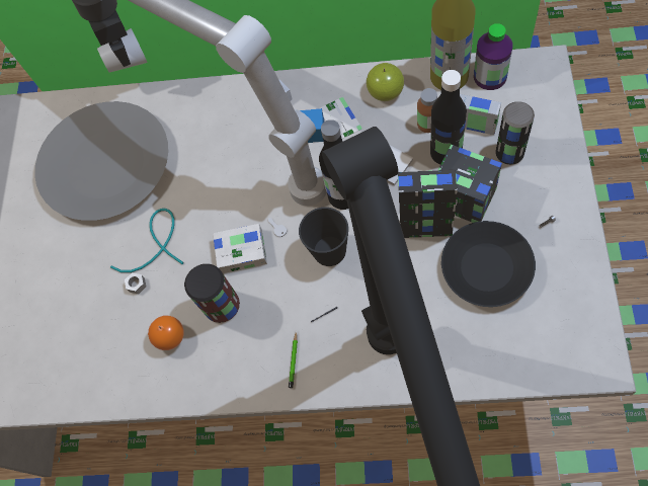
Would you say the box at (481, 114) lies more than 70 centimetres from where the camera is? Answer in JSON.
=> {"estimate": true}
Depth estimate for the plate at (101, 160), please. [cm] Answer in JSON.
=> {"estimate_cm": 144}
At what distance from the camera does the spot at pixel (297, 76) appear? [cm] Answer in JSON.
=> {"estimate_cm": 147}
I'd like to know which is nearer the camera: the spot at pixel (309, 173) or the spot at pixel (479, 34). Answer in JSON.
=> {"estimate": "spot at pixel (309, 173)"}
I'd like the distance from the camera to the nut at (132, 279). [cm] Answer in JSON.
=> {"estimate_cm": 132}
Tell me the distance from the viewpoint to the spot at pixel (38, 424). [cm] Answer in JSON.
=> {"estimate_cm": 124}
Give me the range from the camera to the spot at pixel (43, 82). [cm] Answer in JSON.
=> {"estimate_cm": 192}
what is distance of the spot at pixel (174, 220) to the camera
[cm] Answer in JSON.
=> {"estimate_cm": 137}
